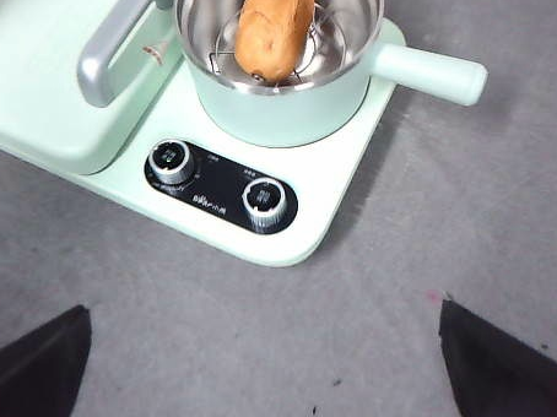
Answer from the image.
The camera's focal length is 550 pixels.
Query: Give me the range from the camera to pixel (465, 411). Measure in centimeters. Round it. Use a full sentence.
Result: Along the camera's viewing axis, pixel (465, 411) is 11 centimeters out.
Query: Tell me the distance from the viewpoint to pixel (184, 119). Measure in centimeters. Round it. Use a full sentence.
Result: Measured from the camera, pixel (184, 119) is 47 centimeters away.
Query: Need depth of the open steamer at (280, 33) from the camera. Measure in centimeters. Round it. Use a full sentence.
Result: By my estimate, the open steamer at (280, 33) is 40 centimeters from the camera.
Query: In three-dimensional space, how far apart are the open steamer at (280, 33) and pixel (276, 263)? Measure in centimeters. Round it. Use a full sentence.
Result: The estimated distance from pixel (276, 263) to the open steamer at (280, 33) is 17 centimeters.
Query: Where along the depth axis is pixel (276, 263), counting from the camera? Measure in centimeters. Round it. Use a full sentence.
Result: Looking through the camera, pixel (276, 263) is about 43 centimeters away.
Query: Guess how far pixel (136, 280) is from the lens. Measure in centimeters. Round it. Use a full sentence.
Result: Looking through the camera, pixel (136, 280) is about 48 centimeters away.
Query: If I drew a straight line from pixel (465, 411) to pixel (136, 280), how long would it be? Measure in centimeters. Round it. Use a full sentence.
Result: The straight-line distance between pixel (465, 411) and pixel (136, 280) is 40 centimeters.
